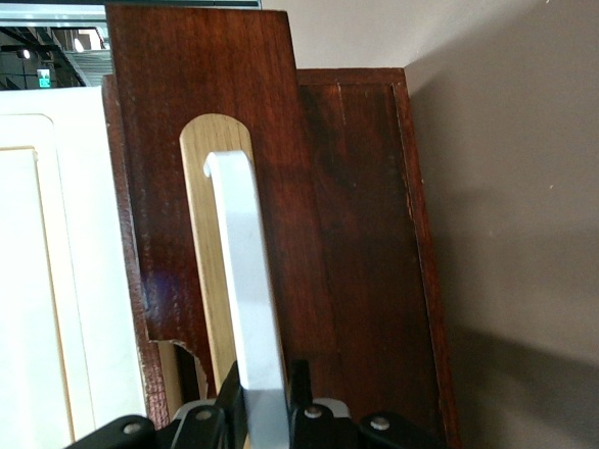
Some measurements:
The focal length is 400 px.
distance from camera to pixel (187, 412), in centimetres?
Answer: 11.3
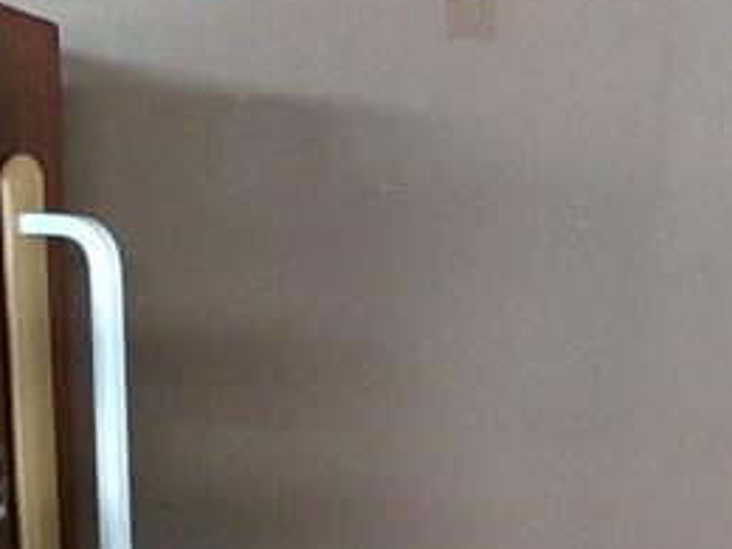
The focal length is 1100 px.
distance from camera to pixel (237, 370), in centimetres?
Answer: 54.4
